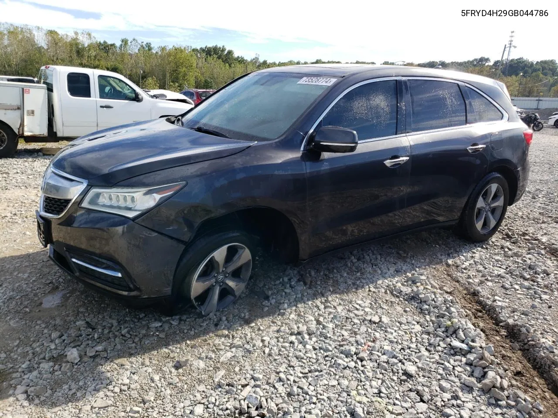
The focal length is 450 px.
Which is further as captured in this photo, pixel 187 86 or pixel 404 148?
pixel 187 86

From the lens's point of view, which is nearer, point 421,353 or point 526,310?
point 421,353

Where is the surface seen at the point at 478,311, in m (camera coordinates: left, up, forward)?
(-1.65, -0.85, 3.71)

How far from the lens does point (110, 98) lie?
10.4 m

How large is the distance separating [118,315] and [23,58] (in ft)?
183

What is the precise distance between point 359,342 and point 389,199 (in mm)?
1355

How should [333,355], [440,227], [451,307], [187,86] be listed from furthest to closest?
[187,86]
[440,227]
[451,307]
[333,355]

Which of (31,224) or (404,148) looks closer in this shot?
(404,148)

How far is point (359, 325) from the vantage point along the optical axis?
11.1 feet

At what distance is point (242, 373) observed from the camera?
110 inches

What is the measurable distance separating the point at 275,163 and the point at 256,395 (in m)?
1.56

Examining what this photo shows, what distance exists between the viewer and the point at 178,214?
113 inches

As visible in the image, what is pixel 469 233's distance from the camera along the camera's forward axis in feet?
16.0

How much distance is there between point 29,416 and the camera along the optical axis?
94.8 inches

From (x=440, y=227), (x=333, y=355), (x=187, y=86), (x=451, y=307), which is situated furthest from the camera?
(x=187, y=86)

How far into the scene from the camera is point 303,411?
2.52 m

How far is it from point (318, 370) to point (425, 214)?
212 centimetres

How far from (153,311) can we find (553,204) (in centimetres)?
631

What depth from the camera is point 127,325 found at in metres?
3.21

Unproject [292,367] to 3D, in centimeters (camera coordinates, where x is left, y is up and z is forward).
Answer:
(-9, -102, 288)

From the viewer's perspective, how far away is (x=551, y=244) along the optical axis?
16.8ft

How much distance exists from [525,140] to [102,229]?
180 inches

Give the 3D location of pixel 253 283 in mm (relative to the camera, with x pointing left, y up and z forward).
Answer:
(219, -643, 3869)
